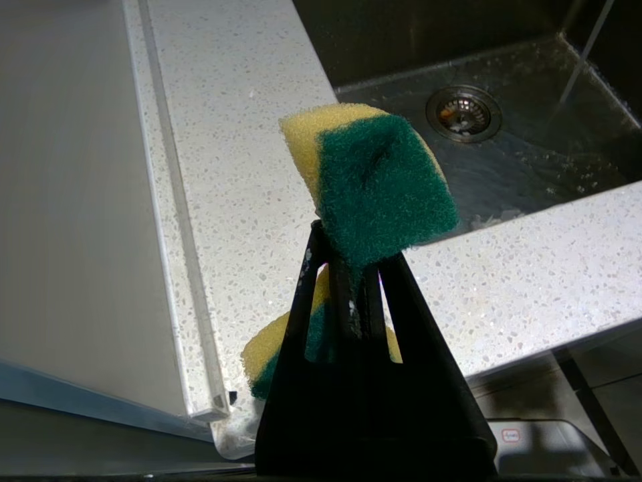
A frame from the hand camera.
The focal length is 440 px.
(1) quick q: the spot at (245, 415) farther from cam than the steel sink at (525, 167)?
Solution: no
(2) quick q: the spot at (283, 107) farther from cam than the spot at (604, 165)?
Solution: no
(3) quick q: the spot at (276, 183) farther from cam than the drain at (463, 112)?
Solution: no
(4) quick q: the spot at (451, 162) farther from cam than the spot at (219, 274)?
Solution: yes
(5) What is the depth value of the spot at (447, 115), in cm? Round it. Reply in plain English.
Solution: That's 70 centimetres.
